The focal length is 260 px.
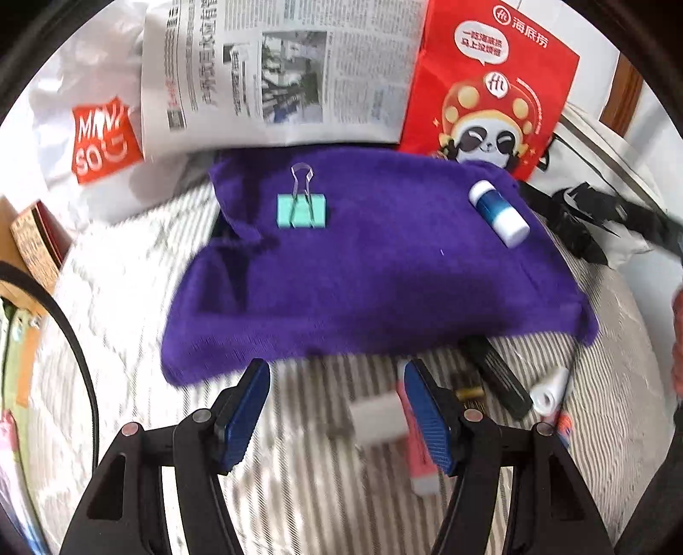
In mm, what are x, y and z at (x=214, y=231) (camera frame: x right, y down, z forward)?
(-91, -47, 176)

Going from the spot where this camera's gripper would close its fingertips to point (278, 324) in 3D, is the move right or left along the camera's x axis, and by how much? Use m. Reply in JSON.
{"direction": "left", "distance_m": 0.032}

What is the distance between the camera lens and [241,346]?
0.14m

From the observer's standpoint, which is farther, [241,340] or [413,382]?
[241,340]

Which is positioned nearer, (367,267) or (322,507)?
(322,507)

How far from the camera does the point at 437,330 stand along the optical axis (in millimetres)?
150

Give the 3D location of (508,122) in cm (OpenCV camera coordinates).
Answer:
(21.3, -21.5, 22.1)

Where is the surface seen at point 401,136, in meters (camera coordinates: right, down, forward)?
(0.075, -0.183, 0.256)

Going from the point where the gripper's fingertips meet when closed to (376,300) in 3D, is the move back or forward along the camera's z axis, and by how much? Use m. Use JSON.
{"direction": "forward", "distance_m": 0.059}

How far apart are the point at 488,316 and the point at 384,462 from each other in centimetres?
11.9

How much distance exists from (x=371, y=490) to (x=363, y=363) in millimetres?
84

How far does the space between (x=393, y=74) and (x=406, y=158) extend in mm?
100

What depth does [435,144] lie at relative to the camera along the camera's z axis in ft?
0.84

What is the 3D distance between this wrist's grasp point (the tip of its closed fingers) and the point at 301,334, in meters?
0.03

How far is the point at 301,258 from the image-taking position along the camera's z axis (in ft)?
0.67

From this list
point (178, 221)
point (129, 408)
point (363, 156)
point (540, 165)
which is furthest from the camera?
point (540, 165)

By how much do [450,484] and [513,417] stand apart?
0.230 feet

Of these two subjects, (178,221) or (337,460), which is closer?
(337,460)

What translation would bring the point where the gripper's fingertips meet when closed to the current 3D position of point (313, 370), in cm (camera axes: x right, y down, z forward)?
(-1.5, 1.3, 3.3)

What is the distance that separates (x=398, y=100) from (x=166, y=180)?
0.26 metres

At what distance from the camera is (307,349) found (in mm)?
153

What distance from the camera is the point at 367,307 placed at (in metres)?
0.19

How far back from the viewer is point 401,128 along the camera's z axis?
0.810 feet

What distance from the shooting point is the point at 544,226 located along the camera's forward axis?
0.951 feet

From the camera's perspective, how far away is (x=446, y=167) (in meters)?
0.27

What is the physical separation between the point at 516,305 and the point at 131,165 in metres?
0.38

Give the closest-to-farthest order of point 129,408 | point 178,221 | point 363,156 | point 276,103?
point 129,408 < point 276,103 < point 178,221 < point 363,156
